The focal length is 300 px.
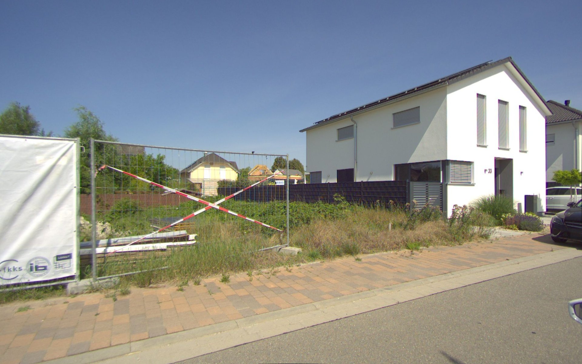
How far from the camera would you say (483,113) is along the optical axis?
14.0 metres

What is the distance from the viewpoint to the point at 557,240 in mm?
8207

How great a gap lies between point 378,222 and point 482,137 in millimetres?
8662

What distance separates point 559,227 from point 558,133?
17715 mm

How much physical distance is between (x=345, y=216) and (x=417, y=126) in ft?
23.0

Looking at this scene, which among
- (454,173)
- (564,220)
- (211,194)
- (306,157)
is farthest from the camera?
(211,194)

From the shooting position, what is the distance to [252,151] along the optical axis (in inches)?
224

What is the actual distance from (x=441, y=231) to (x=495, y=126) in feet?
32.3

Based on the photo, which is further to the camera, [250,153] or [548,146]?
[548,146]

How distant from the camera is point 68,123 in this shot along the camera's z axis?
1159 inches

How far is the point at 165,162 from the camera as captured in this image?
3723cm

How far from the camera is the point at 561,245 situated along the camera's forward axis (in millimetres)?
7518

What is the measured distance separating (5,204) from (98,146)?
3509cm

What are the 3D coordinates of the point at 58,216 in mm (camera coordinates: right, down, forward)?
(-2979, 392, 3793)

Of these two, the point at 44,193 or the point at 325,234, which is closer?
the point at 44,193

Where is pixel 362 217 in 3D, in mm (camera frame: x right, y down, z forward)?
(2204, 1031, 9487)

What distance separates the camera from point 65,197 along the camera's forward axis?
3.83 metres

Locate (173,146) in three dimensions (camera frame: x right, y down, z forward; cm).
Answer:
(-187, -57, 468)

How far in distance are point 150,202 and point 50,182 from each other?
28.3 m

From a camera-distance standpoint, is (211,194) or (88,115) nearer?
(211,194)

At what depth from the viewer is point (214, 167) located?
53.2m

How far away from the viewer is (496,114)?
1476 centimetres

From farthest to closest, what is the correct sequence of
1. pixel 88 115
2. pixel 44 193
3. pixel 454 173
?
1. pixel 88 115
2. pixel 454 173
3. pixel 44 193
